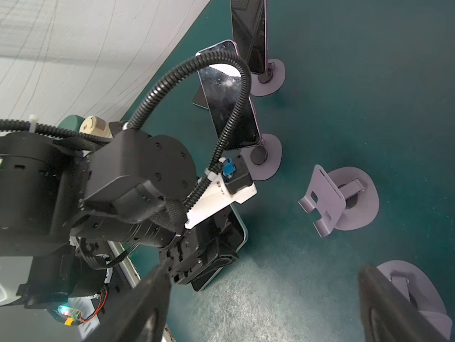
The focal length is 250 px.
Tell me how far the end effector's fingertips are from the phone stand located at (261,157). Report lengths in m. Round it. Digits only.
0.34
